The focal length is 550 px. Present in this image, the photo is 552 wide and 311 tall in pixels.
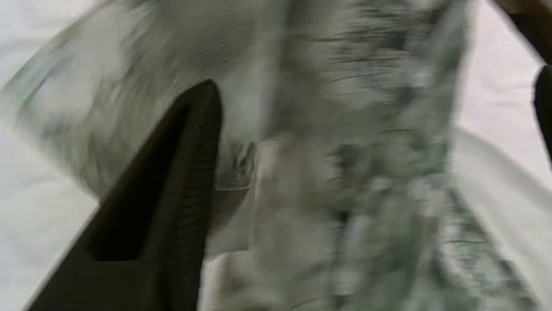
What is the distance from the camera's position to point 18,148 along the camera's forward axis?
506 millimetres

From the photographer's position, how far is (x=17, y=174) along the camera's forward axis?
0.50 m

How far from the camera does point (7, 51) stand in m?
0.53

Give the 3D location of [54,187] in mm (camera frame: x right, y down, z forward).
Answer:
(-192, 27, 501)

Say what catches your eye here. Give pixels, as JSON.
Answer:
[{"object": "shirt", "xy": [363, 185]}]

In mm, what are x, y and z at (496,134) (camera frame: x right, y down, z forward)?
(249, -23, 596)

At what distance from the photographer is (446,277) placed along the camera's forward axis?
0.53 metres

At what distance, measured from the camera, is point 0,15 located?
544 millimetres

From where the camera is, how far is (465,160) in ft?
1.89

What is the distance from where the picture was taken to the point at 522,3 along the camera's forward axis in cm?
137.6

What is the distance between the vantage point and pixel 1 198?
491 millimetres
